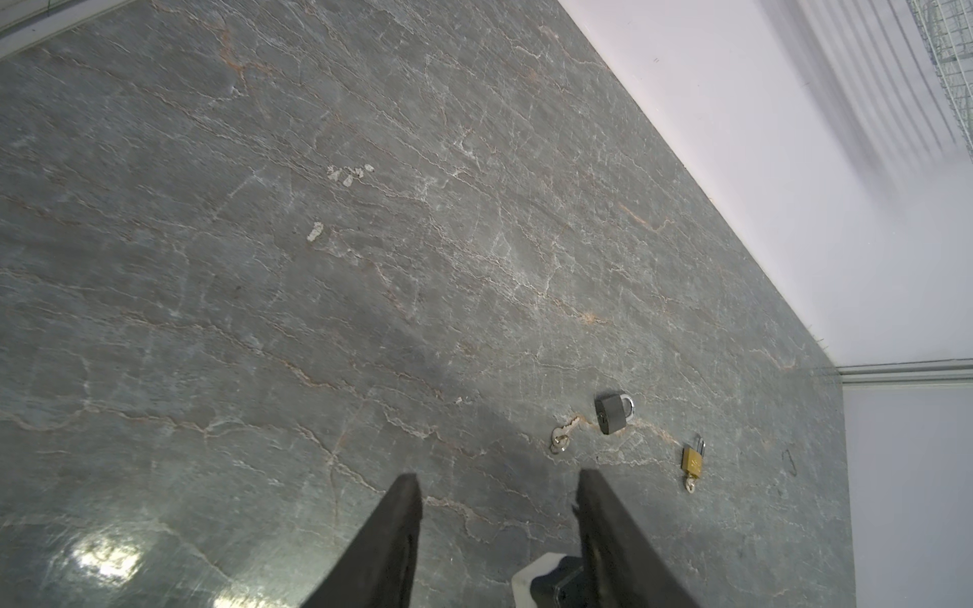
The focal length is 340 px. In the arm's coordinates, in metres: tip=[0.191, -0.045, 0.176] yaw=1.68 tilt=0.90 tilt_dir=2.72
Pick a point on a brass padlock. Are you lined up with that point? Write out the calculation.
Brass padlock: pixel (690, 454)
Spot straight below the gripper: (355, 441)
Gap right in the image ≈ 0.374 m
Gap up in the image ≈ -0.033 m
Image right, in the arm's axes = (cos(yaw), sin(yaw)) = (cos(1.68), sin(1.68)) = (-0.109, 0.994)
Image up, in the arm's axes = (-sin(yaw), cos(yaw)) = (-0.994, -0.109)
Move = gap right · image right + gap up · image up = 0.374 · (-0.109, 0.994) + (-0.033) · (-0.994, -0.109) = (-0.008, 0.375) m
New position = tip + move = (0.191, -0.045) + (-0.008, 0.375) = (0.183, 0.330) m
Length of the move = √((-0.008)² + 0.375²) = 0.375 m
Lined up (within 0.02 m)? 0.375 ≥ 0.02, so no
